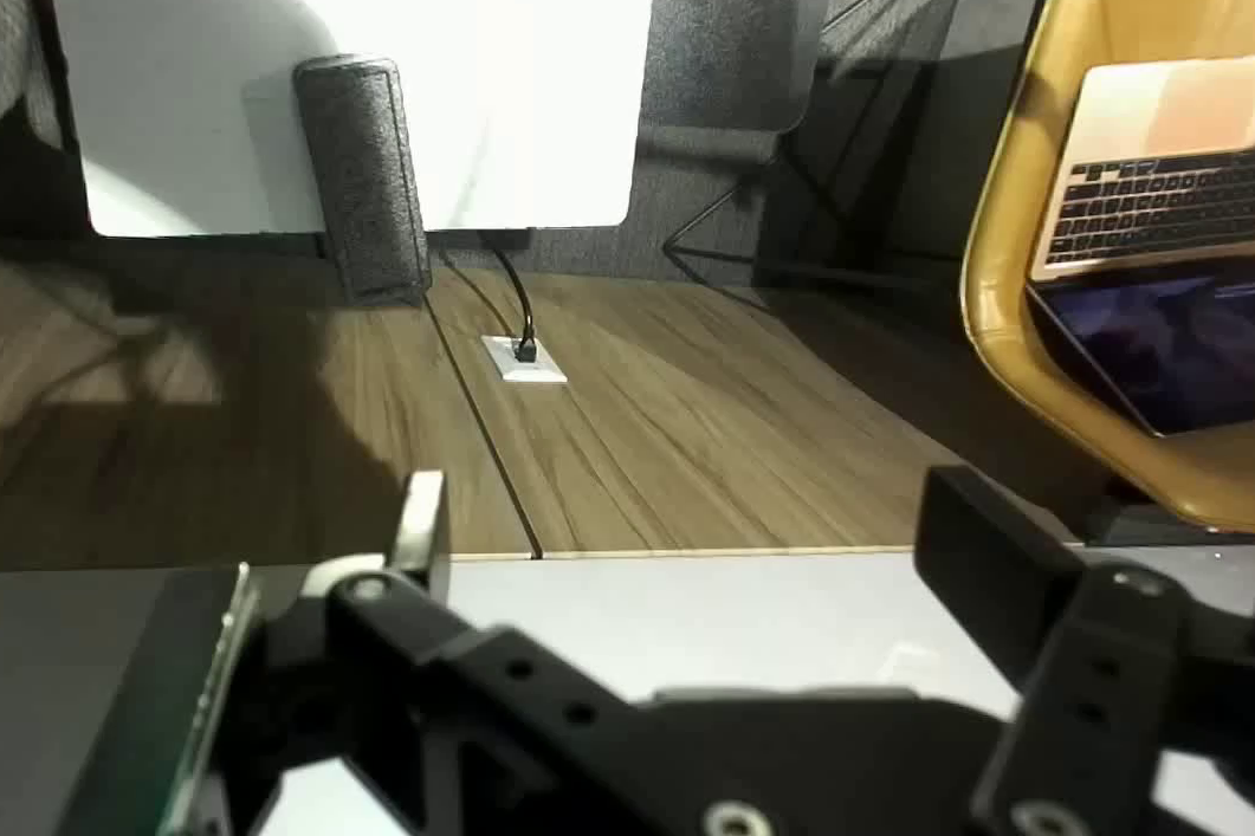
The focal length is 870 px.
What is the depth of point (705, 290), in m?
1.632
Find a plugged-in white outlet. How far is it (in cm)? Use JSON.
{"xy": [519, 373], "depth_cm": 111.2}
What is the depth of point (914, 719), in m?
0.094
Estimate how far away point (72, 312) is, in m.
1.072
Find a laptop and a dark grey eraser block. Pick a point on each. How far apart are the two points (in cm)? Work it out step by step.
Laptop: at (1156, 278), depth: about 80.2 cm
Dark grey eraser block: at (347, 83), depth: about 44.5 cm
Offset across the image: about 67.3 cm
Depth offset = 80.2 - 44.5 = 35.7 cm
Straight-line distance = sqrt(offset across the image^2 + depth offset^2) = sqrt(67.3^2 + 35.7^2) = 76.2 cm
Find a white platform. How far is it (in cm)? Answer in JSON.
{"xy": [519, 53], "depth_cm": 46.1}
